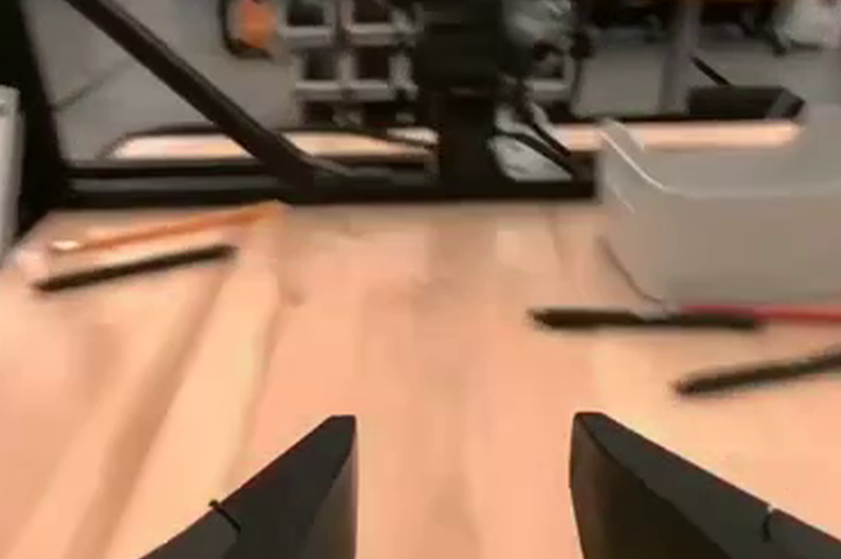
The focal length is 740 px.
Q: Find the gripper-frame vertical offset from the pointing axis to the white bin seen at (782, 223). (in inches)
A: 1.8 inches down.
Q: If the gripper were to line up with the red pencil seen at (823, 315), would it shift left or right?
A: Right.
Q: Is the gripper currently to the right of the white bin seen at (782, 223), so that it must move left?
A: No.
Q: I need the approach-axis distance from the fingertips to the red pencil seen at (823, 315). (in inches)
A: 13.0 inches.
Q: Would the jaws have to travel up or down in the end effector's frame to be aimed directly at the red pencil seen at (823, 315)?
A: Down.
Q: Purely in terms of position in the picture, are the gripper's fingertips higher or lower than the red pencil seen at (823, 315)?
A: Lower.
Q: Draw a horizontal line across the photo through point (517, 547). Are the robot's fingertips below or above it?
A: Above.
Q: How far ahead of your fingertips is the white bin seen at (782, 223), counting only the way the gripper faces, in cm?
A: 33.9 centimetres.
